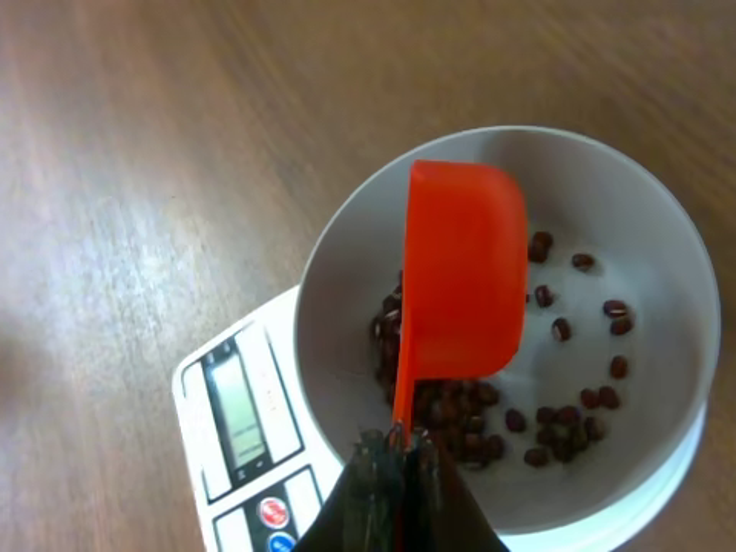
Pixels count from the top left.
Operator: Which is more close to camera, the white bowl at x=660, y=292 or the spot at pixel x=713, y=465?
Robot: white bowl at x=660, y=292
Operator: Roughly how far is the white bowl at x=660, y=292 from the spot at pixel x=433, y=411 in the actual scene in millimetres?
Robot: 83
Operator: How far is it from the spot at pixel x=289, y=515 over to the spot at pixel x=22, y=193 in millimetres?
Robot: 337
